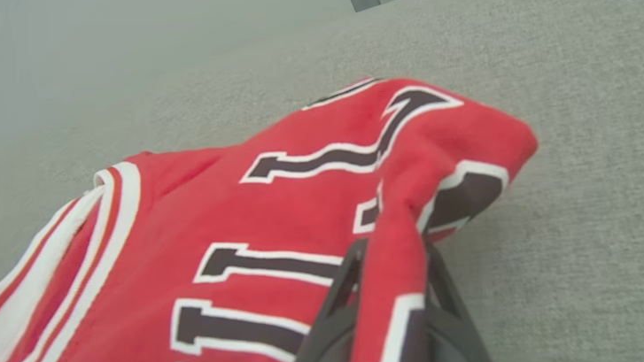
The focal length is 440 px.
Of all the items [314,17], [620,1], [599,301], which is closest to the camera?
[599,301]

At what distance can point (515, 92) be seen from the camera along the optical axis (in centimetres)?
18.0

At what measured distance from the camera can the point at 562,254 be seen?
121mm

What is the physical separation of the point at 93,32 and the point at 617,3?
2.434ft

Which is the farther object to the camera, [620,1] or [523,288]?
[620,1]

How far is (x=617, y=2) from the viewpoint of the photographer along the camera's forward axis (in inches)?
7.76

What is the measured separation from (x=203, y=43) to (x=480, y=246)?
66.5 centimetres

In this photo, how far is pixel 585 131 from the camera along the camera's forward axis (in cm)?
14.9

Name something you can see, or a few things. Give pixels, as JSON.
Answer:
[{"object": "jersey", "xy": [166, 298]}]

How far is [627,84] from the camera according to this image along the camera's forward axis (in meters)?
0.156

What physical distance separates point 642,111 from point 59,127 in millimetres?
449

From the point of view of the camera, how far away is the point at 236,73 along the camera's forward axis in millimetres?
333

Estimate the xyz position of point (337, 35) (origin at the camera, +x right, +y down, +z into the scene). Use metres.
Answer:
(0.012, -0.100, 0.313)

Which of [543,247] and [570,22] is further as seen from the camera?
[570,22]

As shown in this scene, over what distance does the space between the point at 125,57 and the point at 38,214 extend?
0.530 meters

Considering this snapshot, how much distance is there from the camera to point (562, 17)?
8.17 inches

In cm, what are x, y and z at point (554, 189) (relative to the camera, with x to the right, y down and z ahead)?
(7.7, 0.3, 13.7)

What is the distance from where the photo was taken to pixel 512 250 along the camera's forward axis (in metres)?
0.129
